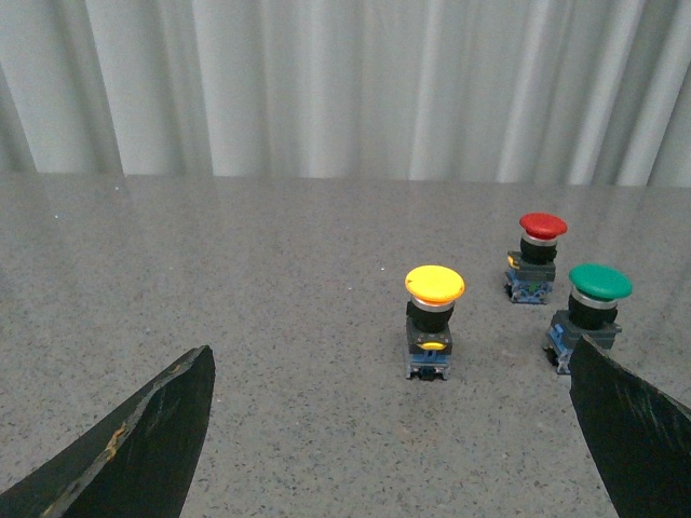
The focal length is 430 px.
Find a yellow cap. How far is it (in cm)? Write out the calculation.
Location: (435, 285)
Edges: (406, 284), (464, 284)
Size in pixels = 464 - 406 = 58 px
Physical size ≈ 3.8 cm
Depth = focal length · physical size / size in pixels = 430 · 3.8 / 58 = 28.2 cm
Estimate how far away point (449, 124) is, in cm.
66.4
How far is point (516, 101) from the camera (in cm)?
64.0
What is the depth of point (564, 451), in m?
0.258
